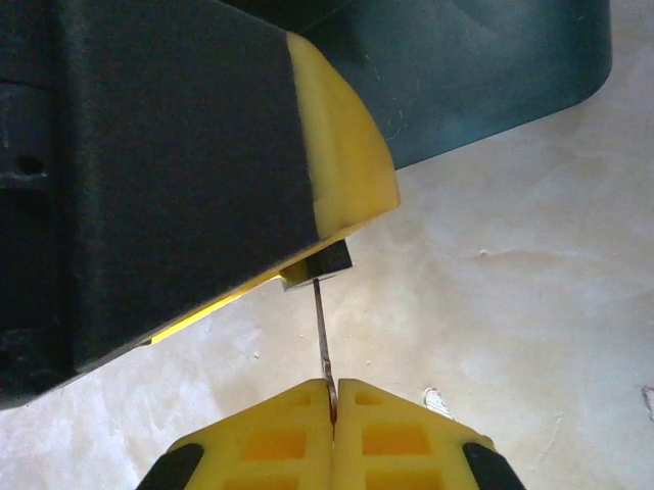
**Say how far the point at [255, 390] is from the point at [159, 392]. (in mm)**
59

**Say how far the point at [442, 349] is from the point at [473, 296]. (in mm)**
18

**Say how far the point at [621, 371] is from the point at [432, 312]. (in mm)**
48

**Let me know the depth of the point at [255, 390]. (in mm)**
151

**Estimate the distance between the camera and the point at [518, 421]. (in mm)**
101

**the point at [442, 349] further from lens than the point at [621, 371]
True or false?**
True

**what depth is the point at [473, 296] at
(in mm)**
117

